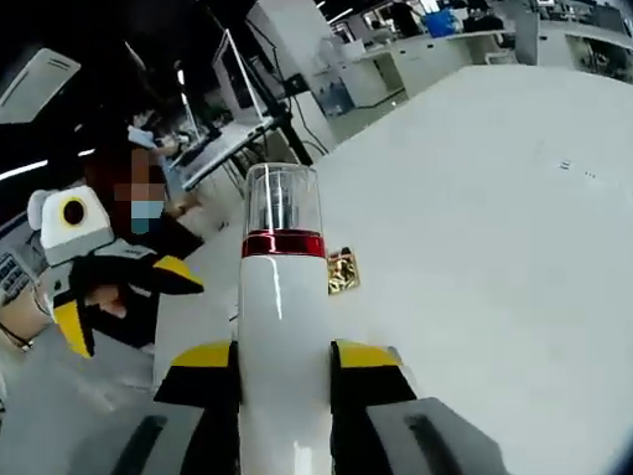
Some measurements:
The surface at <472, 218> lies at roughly 25.4 cm from the camera.
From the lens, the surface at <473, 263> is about 21.7 cm away.
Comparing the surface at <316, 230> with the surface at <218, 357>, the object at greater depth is the surface at <316, 230>.
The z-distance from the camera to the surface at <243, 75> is 50.2 cm.
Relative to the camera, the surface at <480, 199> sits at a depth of 26.8 cm.
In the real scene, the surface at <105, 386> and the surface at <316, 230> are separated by 36.1 cm, point to point.
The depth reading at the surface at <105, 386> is 22.3 cm.
